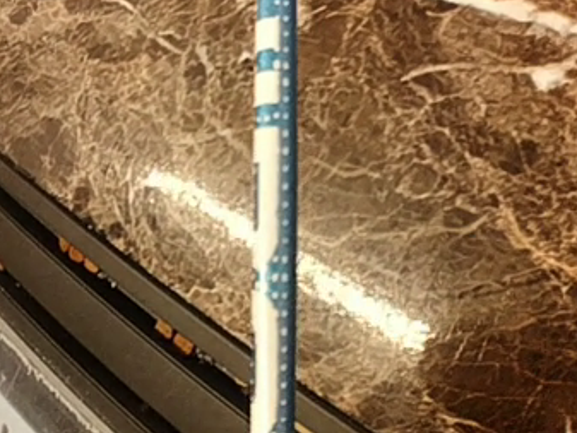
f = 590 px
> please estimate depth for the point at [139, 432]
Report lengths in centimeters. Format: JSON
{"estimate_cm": 18.6}
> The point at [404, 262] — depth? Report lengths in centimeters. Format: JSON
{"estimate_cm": 14.6}
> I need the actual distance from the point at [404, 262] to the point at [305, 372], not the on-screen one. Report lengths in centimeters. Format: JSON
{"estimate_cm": 4.2}
